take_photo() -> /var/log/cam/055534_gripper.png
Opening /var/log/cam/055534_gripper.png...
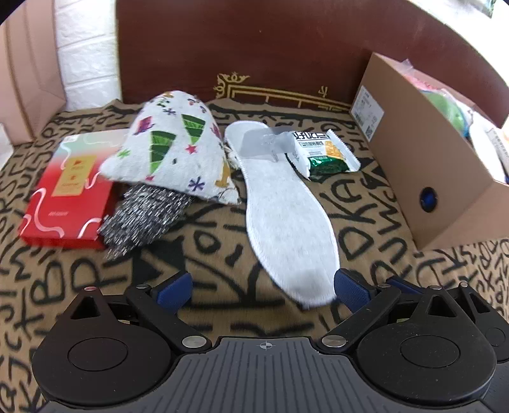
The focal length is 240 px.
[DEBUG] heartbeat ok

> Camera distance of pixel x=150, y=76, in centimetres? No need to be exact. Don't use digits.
Twenty-eight centimetres
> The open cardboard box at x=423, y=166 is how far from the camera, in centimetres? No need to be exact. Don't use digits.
Twenty centimetres
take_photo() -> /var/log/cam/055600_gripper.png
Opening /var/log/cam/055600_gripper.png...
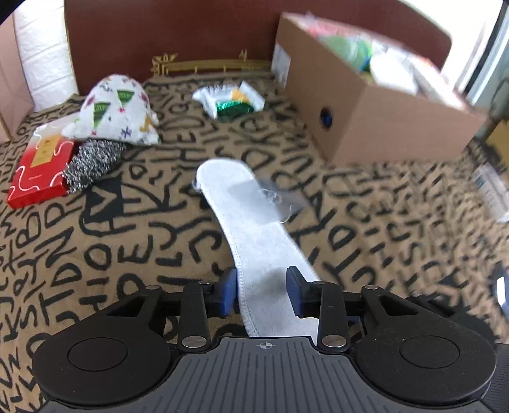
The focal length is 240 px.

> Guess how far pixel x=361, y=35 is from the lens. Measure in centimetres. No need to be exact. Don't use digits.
Thirty-three centimetres
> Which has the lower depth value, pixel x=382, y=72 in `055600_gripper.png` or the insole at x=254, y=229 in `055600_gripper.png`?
The insole at x=254, y=229 in `055600_gripper.png`
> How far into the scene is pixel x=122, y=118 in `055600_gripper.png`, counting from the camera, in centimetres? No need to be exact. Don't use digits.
Nineteen centimetres
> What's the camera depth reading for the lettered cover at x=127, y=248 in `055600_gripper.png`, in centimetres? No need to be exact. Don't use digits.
Seventeen centimetres
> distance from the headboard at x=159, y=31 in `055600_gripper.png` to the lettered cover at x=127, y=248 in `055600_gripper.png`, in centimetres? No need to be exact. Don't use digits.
Thirty-five centimetres
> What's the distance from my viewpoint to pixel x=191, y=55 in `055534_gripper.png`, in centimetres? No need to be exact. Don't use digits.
Twenty-six centimetres
